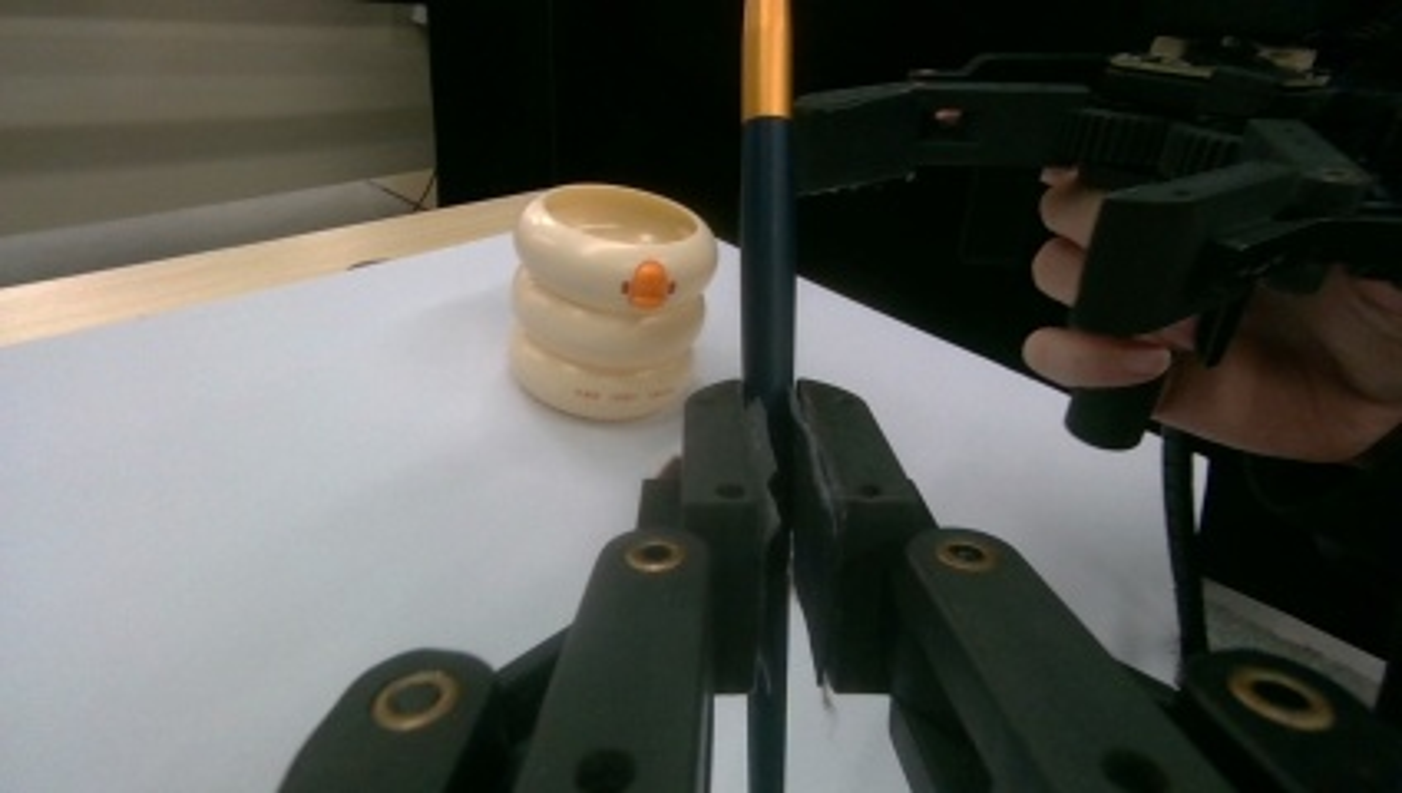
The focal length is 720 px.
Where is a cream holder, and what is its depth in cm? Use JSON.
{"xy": [616, 246], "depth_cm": 32.5}
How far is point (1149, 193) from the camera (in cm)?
11.3
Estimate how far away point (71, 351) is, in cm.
34.0
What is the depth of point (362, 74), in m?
1.516
